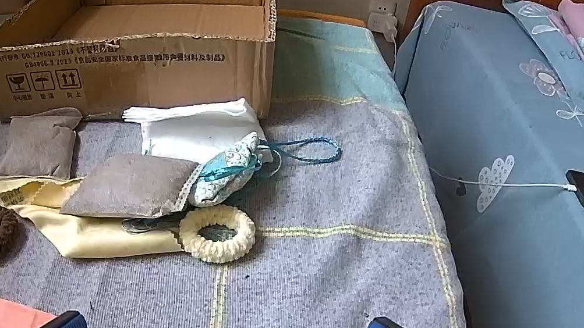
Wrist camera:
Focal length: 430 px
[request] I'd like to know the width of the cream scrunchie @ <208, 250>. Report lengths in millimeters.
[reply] Maybe 46 mm.
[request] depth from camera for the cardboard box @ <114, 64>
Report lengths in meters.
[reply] About 0.315 m from the camera.
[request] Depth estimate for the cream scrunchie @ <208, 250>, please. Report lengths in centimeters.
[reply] Depth: 26.2 cm.
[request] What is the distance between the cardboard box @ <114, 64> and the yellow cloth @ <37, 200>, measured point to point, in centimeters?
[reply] That's roughly 12.1 cm.
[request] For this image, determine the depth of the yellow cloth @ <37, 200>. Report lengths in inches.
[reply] Approximately 11.2 in.
